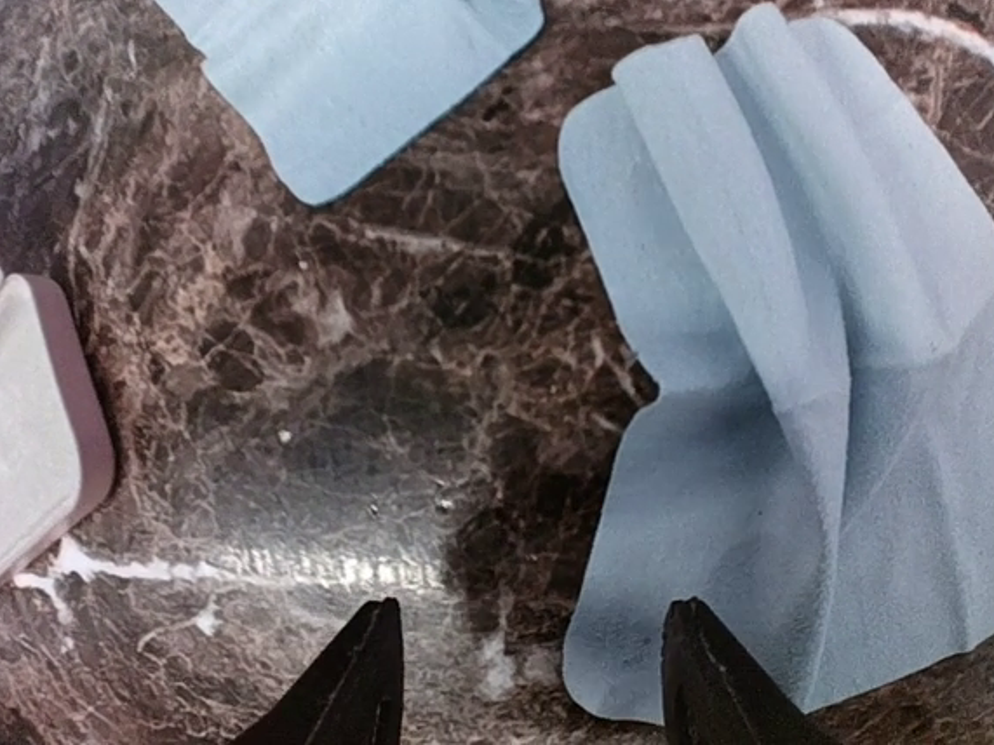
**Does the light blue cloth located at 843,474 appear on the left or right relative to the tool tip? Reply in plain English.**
The answer is right.

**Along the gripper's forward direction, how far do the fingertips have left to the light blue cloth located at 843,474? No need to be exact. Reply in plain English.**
The light blue cloth located at 843,474 is 0.01 m ahead.

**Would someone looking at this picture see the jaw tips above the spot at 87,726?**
Yes.

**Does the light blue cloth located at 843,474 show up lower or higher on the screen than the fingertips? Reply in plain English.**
The light blue cloth located at 843,474 is higher in the picture.

